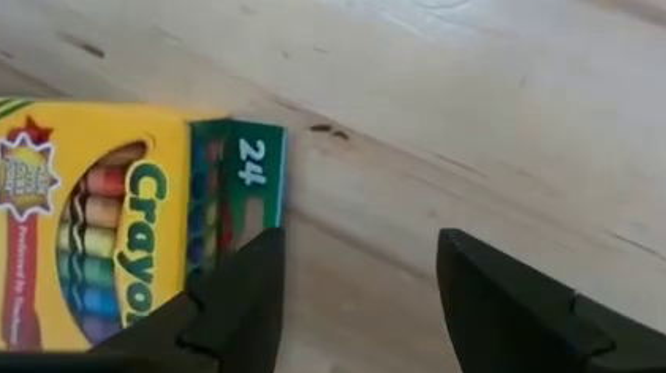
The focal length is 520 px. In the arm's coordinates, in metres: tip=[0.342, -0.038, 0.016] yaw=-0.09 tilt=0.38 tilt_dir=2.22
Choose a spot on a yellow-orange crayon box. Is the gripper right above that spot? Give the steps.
Yellow-orange crayon box: pixel (54, 206)
Spot straight below the gripper: (381, 221)
Offset right in the picture ≈ -0.072 m
Offset up in the picture ≈ 0.007 m
Picture right, in the arm's axes = (cos(yaw), sin(yaw)) = (cos(-0.09), sin(-0.09)) = (0.996, -0.090)
Picture up, in the arm's axes = (-sin(yaw), cos(yaw)) = (0.090, 0.996)
Move = offset right × picture right + offset up × picture up = -0.072 × (0.996, -0.090) + 0.007 × (0.090, 0.996) = (-0.071, 0.013) m
Target = tip + move = (0.342, -0.038) + (-0.071, 0.013) = (0.271, -0.025) m
Length of the move = √((-0.071)² + 0.013²) = 0.072 m
Lined up (within 0.02 m)? 0.072 ≥ 0.02, so no
